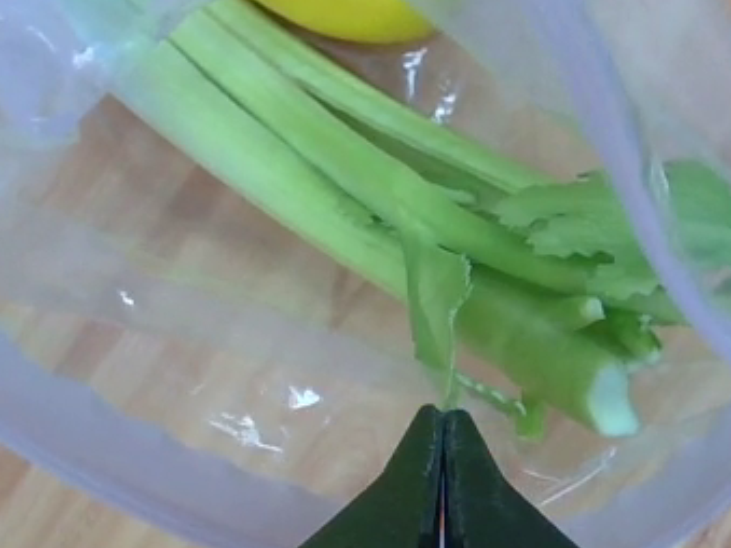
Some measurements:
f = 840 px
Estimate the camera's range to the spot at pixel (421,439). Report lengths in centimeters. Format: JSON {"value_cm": 12.8}
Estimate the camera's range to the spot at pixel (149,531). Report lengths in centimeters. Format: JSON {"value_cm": 27.5}
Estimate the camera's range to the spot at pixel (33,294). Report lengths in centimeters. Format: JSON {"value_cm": 29.9}
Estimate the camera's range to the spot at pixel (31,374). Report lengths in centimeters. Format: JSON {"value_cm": 29.2}
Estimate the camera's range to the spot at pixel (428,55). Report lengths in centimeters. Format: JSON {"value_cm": 29.0}
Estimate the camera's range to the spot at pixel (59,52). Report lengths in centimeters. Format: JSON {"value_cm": 29.2}
